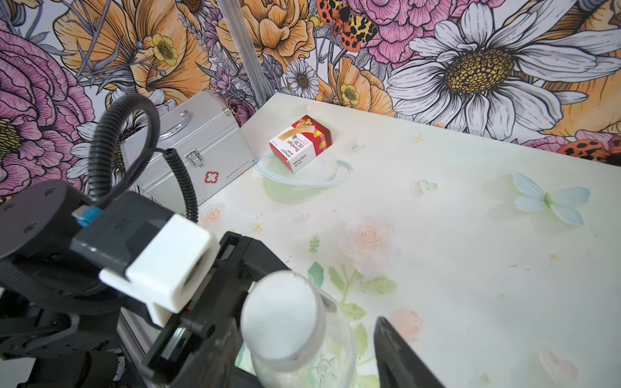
Which is farther out, the spot at pixel (508, 333) or the spot at pixel (342, 102)? Use a full sentence. Answer: Of the spot at pixel (508, 333) and the spot at pixel (342, 102), the one with the larger depth is the spot at pixel (342, 102).
Let me know the depth of the spot at pixel (508, 260). Use a full sentence. Answer: From the lens, the spot at pixel (508, 260) is about 0.349 m away.
Camera-to-spot at pixel (166, 304) range? Use a full sentence. Answer: From the viewpoint of this photo, the spot at pixel (166, 304) is 0.088 m away.
How far away from the viewer does the spot at pixel (76, 85) sit? Use a full sentence. Answer: The spot at pixel (76, 85) has a depth from the camera of 0.456 m.
